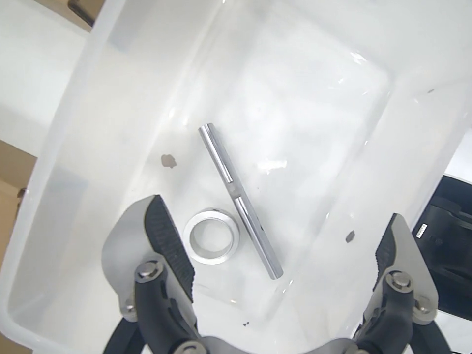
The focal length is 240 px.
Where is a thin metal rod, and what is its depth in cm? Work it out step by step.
Location: (240, 200)
Edge pixels: (205, 125), (277, 278)
Size in pixels = √((277 − 205)² + (278 − 125)²) = 169 px
True size ≈ 15.7 cm
Depth = focal length × true size / size in pixels = 240 × 15.7 / 169 = 22.3 cm
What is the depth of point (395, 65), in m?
0.214
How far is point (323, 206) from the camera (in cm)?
22.9
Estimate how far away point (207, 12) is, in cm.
19.4
